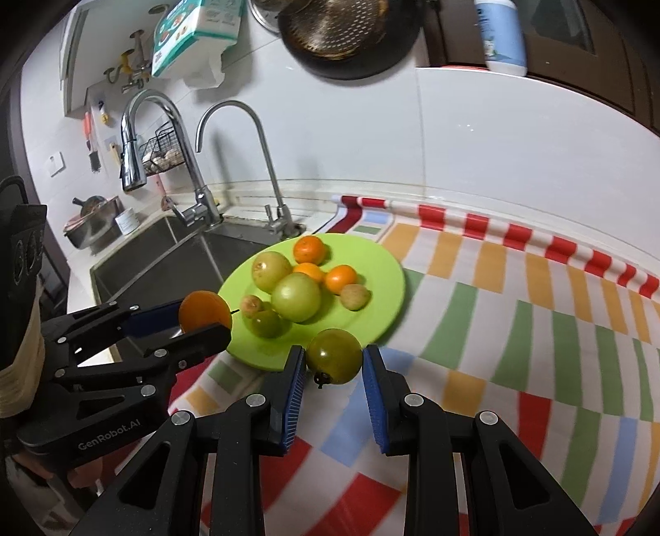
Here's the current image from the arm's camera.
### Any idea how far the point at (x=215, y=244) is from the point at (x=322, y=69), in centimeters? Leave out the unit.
40.6

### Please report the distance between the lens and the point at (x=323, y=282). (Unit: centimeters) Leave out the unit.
28.3

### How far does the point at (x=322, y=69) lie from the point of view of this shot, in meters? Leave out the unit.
0.282

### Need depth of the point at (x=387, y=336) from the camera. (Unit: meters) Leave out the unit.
0.236

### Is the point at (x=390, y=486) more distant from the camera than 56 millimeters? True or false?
true

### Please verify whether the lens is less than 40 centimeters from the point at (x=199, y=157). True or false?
false

